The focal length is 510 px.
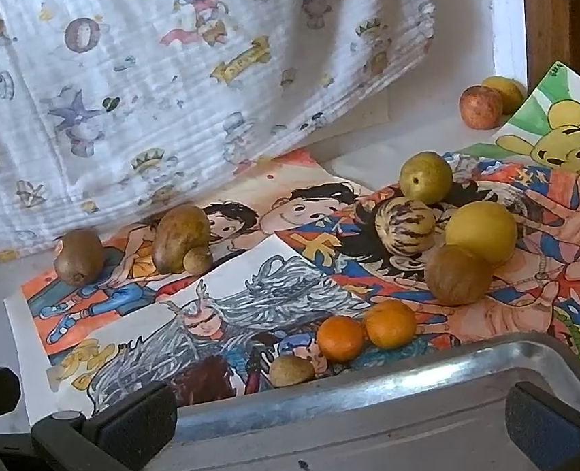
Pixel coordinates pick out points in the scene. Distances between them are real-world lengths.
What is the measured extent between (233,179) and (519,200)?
318 mm

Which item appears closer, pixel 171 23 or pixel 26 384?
pixel 26 384

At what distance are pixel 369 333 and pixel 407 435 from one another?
0.086 m

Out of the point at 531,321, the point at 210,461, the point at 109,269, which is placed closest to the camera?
the point at 210,461

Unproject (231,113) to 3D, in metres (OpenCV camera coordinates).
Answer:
(-0.064, -0.133, 0.543)

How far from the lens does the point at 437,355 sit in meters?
0.316

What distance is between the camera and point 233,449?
29.8cm

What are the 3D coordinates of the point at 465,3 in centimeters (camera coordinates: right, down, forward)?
(25.2, -35.1, 67.2)

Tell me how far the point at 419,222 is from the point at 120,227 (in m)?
0.323

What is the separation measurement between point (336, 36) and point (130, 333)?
0.409 metres

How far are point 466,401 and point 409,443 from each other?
0.153ft

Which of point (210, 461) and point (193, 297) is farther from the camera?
point (193, 297)

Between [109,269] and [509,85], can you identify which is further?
[509,85]

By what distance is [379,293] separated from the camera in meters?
0.409

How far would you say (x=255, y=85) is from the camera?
54.1 centimetres

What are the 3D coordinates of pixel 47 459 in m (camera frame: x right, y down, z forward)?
(-0.042, 0.037, 0.074)

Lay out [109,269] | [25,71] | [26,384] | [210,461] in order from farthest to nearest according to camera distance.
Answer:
[109,269], [25,71], [26,384], [210,461]

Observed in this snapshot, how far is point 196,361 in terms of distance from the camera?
37.0cm

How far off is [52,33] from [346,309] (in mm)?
376

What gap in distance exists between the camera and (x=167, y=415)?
0.391 feet

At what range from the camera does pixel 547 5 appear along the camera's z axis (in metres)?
0.602

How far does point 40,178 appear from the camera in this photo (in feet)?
1.557

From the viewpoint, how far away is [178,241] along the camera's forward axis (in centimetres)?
48.0
